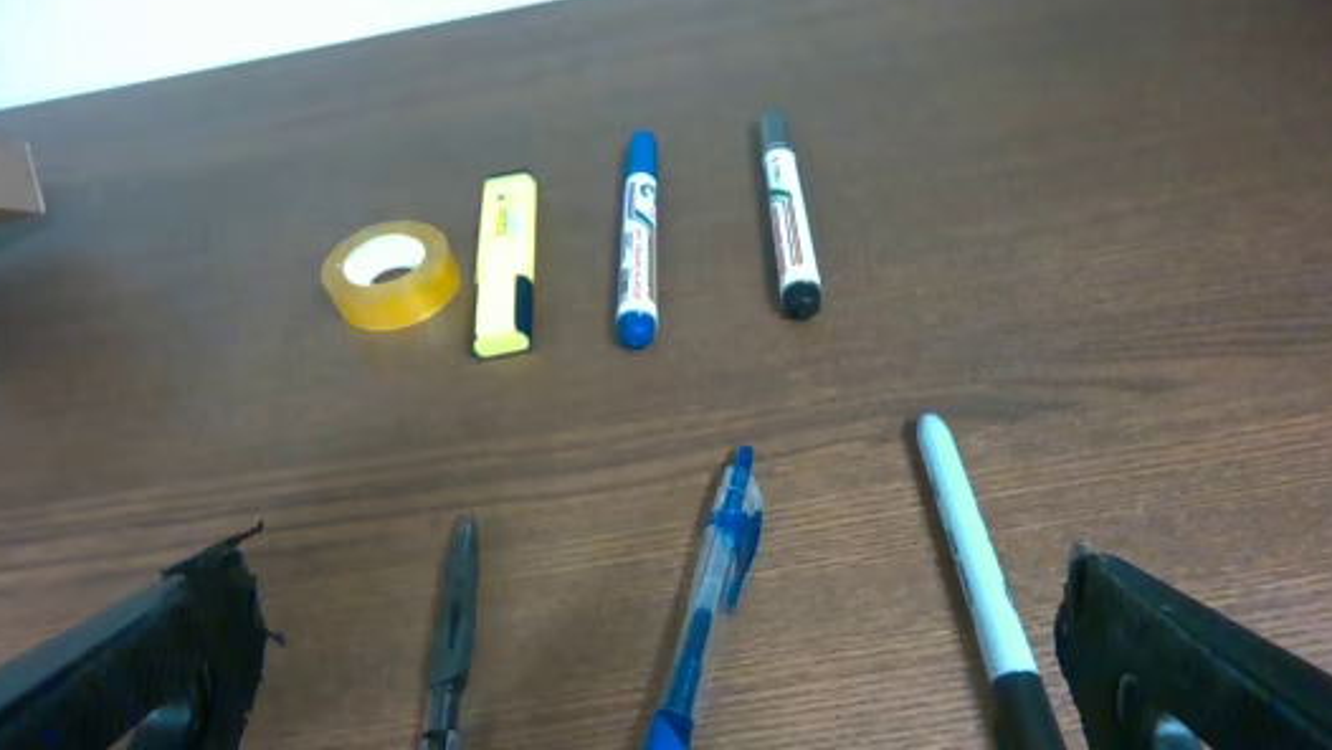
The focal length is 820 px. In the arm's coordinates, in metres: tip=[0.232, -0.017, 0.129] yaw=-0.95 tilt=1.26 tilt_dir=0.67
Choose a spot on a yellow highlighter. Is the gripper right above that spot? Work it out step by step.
Yellow highlighter: pixel (507, 234)
Spot straight below the gripper: below the image
Gap right in the image ≈ -0.092 m
Gap up in the image ≈ 0.241 m
Image right, in the arm's axes = (cos(yaw), sin(yaw)) = (cos(-0.95), sin(-0.95)) = (0.582, -0.813)
Image up, in the arm's axes = (-sin(yaw), cos(yaw)) = (0.813, 0.582)
Move = gap right * image right + gap up * image up = -0.092 * (0.582, -0.813) + 0.241 * (0.813, 0.582) = (0.142, 0.215) m
Target = tip + move = (0.232, -0.017) + (0.142, 0.215) = (0.374, 0.198) m
Length of the move = sqrt(0.142^2 + 0.215^2) = 0.258 m
Lined up (within 0.02 m)? 0.258 >= 0.02, so no
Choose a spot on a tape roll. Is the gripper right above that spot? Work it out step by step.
Tape roll: pixel (388, 305)
Spot straight below the gripper: below the image
Gap right in the image ≈ -0.139 m
Gap up in the image ≈ 0.204 m
Image right, in the arm's axes = (cos(yaw), sin(yaw)) = (cos(-0.95), sin(-0.95)) = (0.582, -0.813)
Image up, in the arm's axes = (-sin(yaw), cos(yaw)) = (0.813, 0.582)
Move = gap right * image right + gap up * image up = -0.139 * (0.582, -0.813) + 0.204 * (0.813, 0.582) = (0.085, 0.232) m
Target = tip + move = (0.232, -0.017) + (0.085, 0.232) = (0.317, 0.215) m
Length of the move = sqrt(0.085^2 + 0.232^2) = 0.247 m
Lined up (within 0.02 m)? 0.247 >= 0.02, so no
